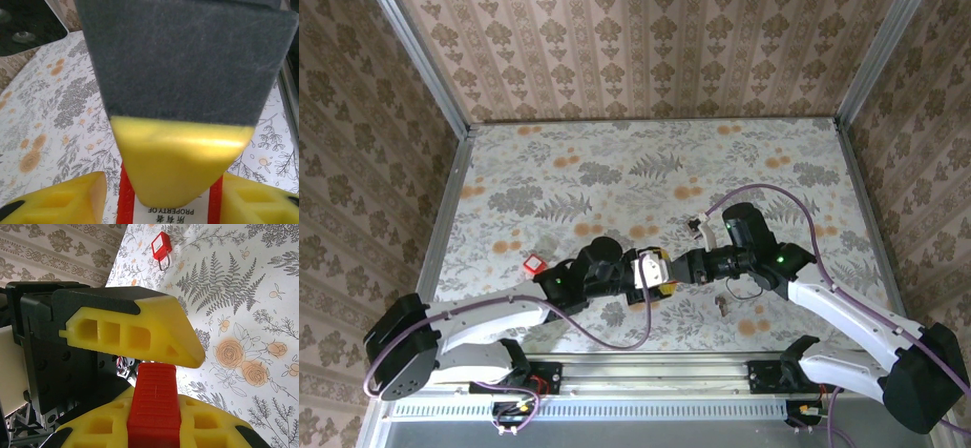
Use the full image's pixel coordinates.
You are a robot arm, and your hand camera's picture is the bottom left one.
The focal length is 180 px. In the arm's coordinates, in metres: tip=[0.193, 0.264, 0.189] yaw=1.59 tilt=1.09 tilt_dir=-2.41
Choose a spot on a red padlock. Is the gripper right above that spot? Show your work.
Red padlock: pixel (161, 245)
Going straight down, the gripper lands at: (277, 395)
Gap right in the picture ≈ -0.143 m
Gap up in the picture ≈ 0.295 m
Picture right, in the arm's axes = (cos(yaw), sin(yaw)) = (cos(1.59), sin(1.59)) = (-0.019, 1.000)
Picture up, in the arm's axes = (-sin(yaw), cos(yaw)) = (-1.000, -0.019)
Move = gap right · picture right + gap up · picture up = -0.143 · (-0.019, 1.000) + 0.295 · (-1.000, -0.019) = (-0.292, -0.149) m
Goal = tip + move = (0.193, 0.264) + (-0.292, -0.149) = (-0.099, 0.115) m
Length of the move = √((-0.292)² + (-0.149)²) = 0.328 m
Lined up (within 0.02 m)? 0.328 ≥ 0.02, so no
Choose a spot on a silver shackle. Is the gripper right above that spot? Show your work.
Silver shackle: pixel (163, 261)
Going straight down, the gripper lands at: (277, 395)
Gap right in the picture ≈ -0.160 m
Gap up in the picture ≈ 0.275 m
Picture right, in the arm's axes = (cos(yaw), sin(yaw)) = (cos(1.59), sin(1.59)) = (-0.019, 1.000)
Picture up, in the arm's axes = (-sin(yaw), cos(yaw)) = (-1.000, -0.019)
Move = gap right · picture right + gap up · picture up = -0.160 · (-0.019, 1.000) + 0.275 · (-1.000, -0.019) = (-0.272, -0.165) m
Goal = tip + move = (0.193, 0.264) + (-0.272, -0.165) = (-0.079, 0.099) m
Length of the move = √((-0.272)² + (-0.165)²) = 0.318 m
Lined up (within 0.02 m)? 0.318 ≥ 0.02, so no
